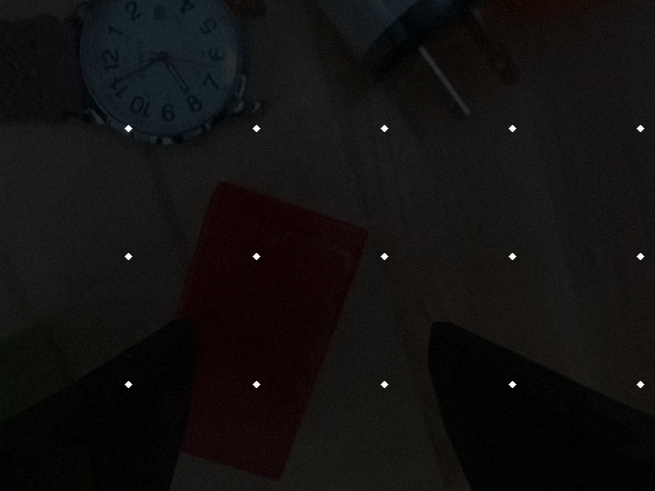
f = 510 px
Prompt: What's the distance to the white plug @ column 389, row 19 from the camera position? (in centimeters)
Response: About 9.4 cm.

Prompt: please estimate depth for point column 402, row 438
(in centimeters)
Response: About 13.4 cm.

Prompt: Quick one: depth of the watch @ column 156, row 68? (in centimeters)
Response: About 11.0 cm.

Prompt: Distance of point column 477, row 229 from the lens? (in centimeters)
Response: About 12.9 cm.

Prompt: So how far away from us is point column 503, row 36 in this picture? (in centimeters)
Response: About 12.4 cm.

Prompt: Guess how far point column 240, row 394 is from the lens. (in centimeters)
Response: About 11.0 cm.

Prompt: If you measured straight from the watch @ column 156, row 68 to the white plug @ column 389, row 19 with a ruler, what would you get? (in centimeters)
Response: About 5.2 cm.

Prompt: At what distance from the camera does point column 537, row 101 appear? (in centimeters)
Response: About 12.7 cm.

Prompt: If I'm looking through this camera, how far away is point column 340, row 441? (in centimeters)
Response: About 13.2 cm.

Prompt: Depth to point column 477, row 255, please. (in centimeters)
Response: About 13.0 cm.

